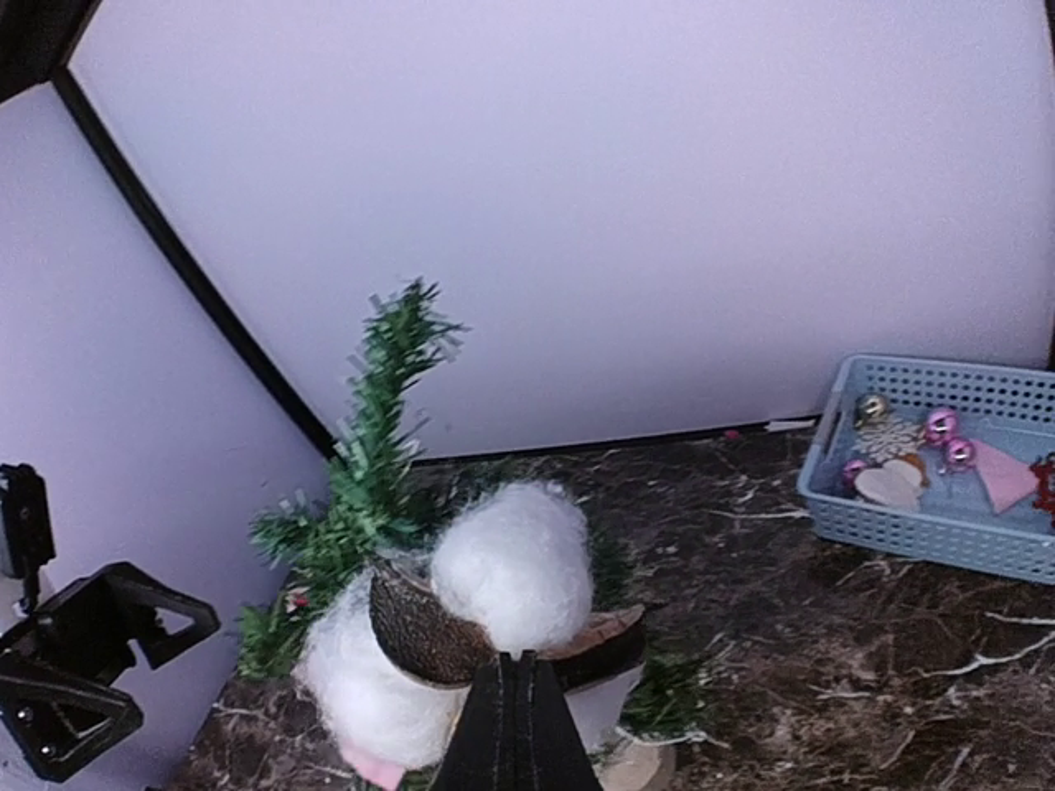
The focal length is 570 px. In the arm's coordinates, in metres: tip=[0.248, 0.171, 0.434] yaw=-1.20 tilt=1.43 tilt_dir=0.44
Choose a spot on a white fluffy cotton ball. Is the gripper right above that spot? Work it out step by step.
White fluffy cotton ball: at (511, 561)
Where the gripper would land: (514, 683)
Gap right in the picture: about 0.010 m
Gap up in the picture: about 0.011 m
Picture right, in the arm's axes = (cos(yaw), sin(yaw)) = (cos(-1.20), sin(-1.20)) = (0.362, -0.932)
Picture up, in the arm's axes = (-sin(yaw), cos(yaw)) = (0.932, 0.362)
Move = gap right * picture right + gap up * picture up = 0.010 * (0.362, -0.932) + 0.011 * (0.932, 0.362) = (0.014, -0.005) m
Target = tip + move = (0.248, 0.171) + (0.014, -0.005) = (0.262, 0.166) m
Length of the move = sqrt(0.014^2 + (-0.005)^2) = 0.015 m
Lined up (within 0.02 m)? 0.015 < 0.02, so yes
